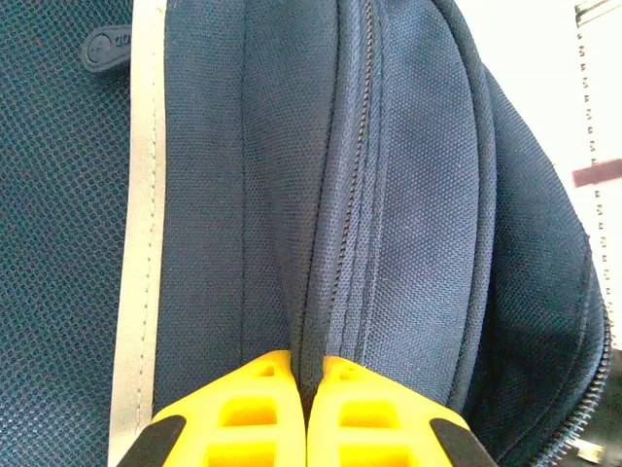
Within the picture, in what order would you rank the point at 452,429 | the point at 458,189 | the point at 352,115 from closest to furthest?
the point at 452,429, the point at 352,115, the point at 458,189

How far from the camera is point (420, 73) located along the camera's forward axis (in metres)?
0.11

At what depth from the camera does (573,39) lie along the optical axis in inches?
24.88

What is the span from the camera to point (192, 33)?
125 millimetres

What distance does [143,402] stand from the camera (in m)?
0.12

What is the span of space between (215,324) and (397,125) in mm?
80

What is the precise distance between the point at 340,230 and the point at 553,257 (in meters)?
0.09

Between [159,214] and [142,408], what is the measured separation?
0.202 ft

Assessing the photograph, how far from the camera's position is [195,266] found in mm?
120

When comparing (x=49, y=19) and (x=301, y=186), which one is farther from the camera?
(x=49, y=19)

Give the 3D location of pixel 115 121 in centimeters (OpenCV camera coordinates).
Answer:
(-6.9, -4.2, 13.8)

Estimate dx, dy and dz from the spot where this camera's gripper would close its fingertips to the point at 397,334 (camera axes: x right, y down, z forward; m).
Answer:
(0.025, -0.007, 0.012)

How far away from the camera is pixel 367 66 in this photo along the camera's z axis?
0.09m

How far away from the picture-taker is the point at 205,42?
0.406ft

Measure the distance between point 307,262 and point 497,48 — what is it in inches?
22.54

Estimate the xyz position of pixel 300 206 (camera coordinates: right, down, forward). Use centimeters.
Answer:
(-0.1, -0.7, 9.1)

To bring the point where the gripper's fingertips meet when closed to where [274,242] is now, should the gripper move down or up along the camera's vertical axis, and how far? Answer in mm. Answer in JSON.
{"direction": "up", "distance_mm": 33}

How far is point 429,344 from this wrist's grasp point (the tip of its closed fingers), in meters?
0.04

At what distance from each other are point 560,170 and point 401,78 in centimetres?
59.9

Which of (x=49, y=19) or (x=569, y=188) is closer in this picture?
(x=49, y=19)

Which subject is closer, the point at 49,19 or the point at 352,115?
the point at 352,115

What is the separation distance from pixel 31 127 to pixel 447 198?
0.470 ft

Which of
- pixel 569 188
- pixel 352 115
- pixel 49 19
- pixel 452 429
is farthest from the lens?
pixel 569 188

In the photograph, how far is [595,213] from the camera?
628mm

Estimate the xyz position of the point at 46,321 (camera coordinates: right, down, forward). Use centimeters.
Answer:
(-8.7, 2.9, 12.8)

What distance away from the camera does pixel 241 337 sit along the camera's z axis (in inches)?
4.54

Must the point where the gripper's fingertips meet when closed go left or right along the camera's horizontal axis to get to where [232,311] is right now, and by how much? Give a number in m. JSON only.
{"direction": "left", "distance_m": 0.023}
